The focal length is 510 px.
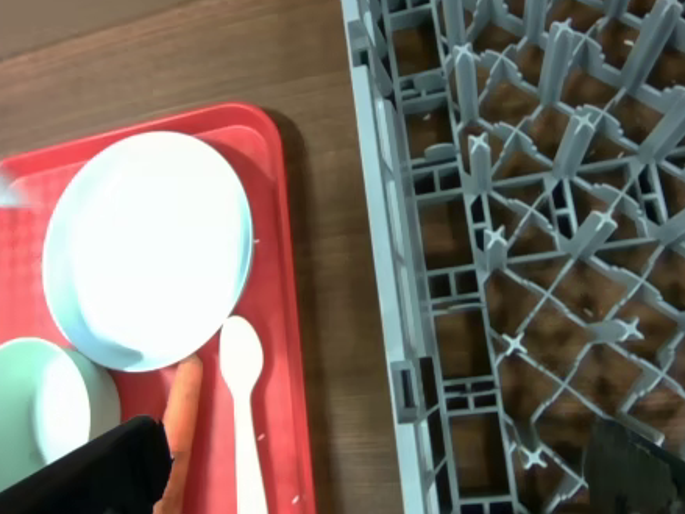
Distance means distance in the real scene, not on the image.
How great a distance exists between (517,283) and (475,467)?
0.394ft

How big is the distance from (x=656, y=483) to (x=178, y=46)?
474 mm

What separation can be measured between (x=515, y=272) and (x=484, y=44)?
167 mm

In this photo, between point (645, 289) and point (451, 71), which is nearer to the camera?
point (645, 289)

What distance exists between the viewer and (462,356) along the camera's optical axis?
1.071 feet

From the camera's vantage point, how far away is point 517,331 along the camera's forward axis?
0.313m

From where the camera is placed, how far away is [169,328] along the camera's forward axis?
0.390 meters

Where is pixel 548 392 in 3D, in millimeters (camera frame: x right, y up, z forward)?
(128, -84, 306)

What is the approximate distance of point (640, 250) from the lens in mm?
301

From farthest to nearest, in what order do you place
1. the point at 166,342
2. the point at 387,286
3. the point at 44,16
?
the point at 44,16
the point at 166,342
the point at 387,286

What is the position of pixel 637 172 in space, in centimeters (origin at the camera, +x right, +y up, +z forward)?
(18.4, 5.2, 30.3)

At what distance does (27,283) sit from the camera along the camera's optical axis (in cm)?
44.8

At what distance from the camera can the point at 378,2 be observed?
14.42 inches

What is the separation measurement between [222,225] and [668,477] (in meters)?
0.351

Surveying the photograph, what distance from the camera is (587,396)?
11.86 inches

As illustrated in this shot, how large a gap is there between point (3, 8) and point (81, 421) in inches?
15.91

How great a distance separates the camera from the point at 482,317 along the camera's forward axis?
32.6 centimetres

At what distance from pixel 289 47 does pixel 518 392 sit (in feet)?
1.036

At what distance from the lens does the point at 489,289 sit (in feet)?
1.074

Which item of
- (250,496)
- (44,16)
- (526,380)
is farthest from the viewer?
(44,16)

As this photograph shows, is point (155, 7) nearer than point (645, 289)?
No

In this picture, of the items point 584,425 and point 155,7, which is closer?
point 584,425

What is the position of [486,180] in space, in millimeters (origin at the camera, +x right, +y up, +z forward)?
(88, 46, 302)
